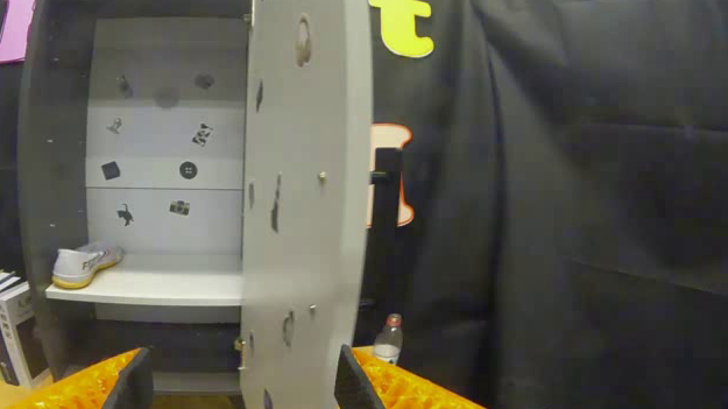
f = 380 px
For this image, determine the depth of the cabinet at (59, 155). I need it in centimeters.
22.1 cm

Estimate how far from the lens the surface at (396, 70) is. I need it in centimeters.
45.5 cm

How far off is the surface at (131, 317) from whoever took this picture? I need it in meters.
0.299 m

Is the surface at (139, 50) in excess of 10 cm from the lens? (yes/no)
Yes

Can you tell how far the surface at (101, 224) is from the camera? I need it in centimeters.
28.4 cm

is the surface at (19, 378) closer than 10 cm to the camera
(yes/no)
No

